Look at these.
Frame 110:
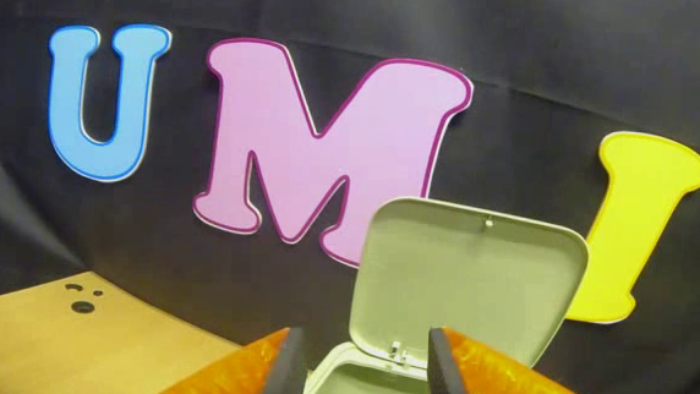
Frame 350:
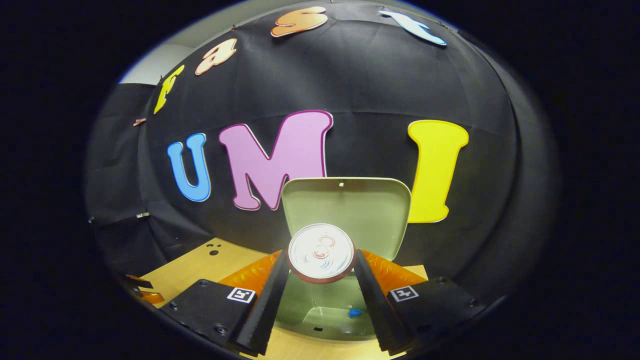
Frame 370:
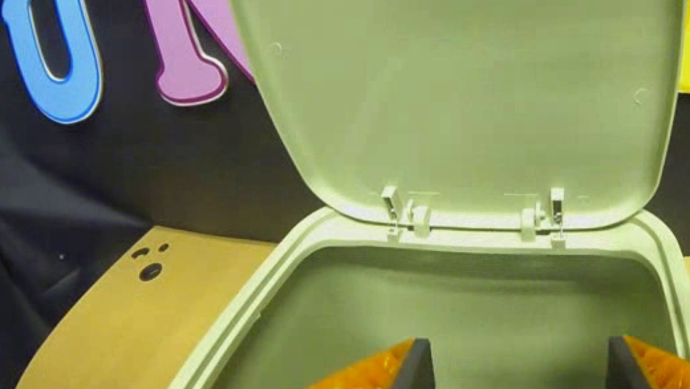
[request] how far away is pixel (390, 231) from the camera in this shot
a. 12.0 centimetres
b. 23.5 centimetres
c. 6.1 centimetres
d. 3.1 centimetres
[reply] b. 23.5 centimetres
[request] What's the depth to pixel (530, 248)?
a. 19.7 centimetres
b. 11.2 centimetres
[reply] a. 19.7 centimetres
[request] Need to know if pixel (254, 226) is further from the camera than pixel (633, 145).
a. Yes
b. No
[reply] a. Yes
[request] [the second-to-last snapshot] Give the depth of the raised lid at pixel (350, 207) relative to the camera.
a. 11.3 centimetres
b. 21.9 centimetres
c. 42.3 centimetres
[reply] b. 21.9 centimetres
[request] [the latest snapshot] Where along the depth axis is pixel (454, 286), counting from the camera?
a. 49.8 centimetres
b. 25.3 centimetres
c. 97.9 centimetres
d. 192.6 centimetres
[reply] b. 25.3 centimetres
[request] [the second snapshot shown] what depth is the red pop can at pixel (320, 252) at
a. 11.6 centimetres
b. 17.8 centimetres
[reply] a. 11.6 centimetres
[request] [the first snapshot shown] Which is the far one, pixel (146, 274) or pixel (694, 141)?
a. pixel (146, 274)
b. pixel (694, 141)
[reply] a. pixel (146, 274)
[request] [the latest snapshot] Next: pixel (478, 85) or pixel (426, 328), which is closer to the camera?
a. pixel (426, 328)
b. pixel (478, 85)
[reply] b. pixel (478, 85)
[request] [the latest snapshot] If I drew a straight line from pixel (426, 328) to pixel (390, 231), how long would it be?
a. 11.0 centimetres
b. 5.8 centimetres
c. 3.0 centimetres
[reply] a. 11.0 centimetres
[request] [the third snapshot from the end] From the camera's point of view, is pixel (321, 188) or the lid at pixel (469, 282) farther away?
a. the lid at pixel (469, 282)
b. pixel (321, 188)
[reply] b. pixel (321, 188)
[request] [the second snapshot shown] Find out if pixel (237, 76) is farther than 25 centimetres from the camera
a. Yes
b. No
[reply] a. Yes
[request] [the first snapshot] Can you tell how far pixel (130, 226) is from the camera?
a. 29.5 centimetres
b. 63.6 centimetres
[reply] b. 63.6 centimetres
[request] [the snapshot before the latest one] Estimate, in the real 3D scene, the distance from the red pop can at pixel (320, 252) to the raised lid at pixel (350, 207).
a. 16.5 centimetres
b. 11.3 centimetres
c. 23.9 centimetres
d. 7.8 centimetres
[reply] b. 11.3 centimetres
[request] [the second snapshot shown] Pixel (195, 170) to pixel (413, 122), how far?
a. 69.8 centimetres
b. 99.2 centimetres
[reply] a. 69.8 centimetres
